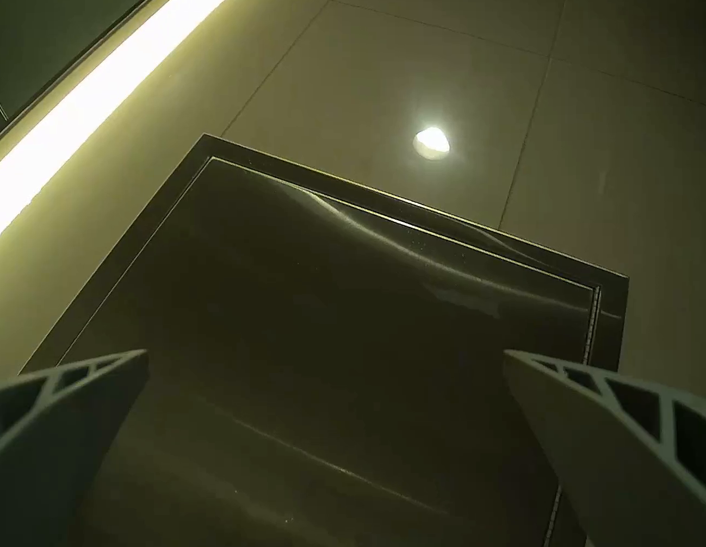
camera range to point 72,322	16.8 inches
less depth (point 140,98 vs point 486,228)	Point 486,228
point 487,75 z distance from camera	23.8 inches
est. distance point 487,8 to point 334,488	24.3 inches
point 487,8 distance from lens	26.5 inches
